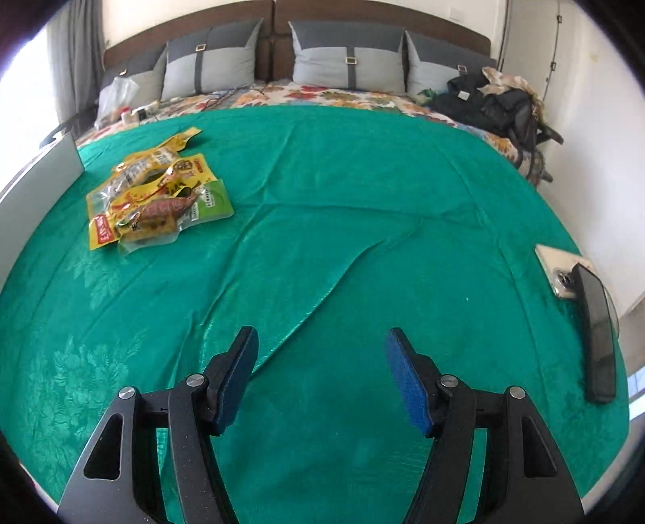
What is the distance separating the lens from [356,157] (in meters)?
0.295

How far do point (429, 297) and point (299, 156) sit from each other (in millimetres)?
226

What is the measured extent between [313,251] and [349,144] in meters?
0.214

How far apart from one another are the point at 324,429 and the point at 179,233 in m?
0.193

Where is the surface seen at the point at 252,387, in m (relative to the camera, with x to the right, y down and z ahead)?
(-0.037, 0.067, 0.123)

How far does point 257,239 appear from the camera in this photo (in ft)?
0.639

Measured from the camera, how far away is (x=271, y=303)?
0.159 meters

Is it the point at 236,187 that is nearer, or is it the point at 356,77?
the point at 236,187

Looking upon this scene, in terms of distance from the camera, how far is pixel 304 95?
0.819 meters

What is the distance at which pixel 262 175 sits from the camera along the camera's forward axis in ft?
0.844

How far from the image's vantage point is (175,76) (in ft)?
2.833

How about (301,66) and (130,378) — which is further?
(301,66)

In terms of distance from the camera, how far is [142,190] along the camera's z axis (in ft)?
0.712

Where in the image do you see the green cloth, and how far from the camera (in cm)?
(363,202), 23.2 cm

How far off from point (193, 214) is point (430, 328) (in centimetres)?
20.7

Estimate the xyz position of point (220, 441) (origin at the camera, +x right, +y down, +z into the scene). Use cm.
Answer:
(-5.3, 9.3, 10.2)

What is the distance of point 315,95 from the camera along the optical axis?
82.8cm

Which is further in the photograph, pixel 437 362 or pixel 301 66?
pixel 301 66
